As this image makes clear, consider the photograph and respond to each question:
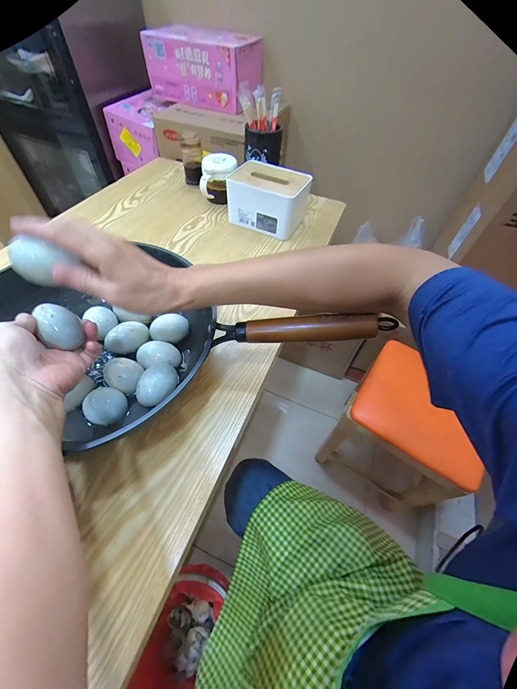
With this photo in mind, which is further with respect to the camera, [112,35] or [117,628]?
[112,35]

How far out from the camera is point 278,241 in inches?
23.87

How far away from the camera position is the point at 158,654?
653 millimetres

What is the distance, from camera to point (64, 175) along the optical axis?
1221 mm

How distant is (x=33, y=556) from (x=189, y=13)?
1348 millimetres

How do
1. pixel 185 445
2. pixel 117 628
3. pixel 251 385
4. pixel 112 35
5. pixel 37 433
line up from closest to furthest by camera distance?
1. pixel 37 433
2. pixel 117 628
3. pixel 185 445
4. pixel 251 385
5. pixel 112 35

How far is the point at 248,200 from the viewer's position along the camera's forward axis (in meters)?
0.586

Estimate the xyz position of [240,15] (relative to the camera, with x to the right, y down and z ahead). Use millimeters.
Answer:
(-52, -937, 788)

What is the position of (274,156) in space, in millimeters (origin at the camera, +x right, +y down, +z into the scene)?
(38, -434, 638)

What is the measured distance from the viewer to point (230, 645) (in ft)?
1.581

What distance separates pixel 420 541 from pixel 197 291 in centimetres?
111.6

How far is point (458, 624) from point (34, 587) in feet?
0.935

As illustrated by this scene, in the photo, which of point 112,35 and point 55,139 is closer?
point 112,35

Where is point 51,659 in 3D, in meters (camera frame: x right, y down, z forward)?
(-0.104, 0.158, 0.139)

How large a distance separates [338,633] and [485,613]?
23.2cm

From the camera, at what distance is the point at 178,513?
30.9 cm

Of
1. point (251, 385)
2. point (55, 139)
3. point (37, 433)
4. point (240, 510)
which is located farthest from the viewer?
point (55, 139)

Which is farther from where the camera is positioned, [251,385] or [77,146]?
[77,146]

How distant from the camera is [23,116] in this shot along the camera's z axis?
1021 millimetres

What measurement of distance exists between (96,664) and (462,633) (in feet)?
0.957

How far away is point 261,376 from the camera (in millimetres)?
416

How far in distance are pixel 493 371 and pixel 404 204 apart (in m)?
0.865

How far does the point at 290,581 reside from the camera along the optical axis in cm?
44.3
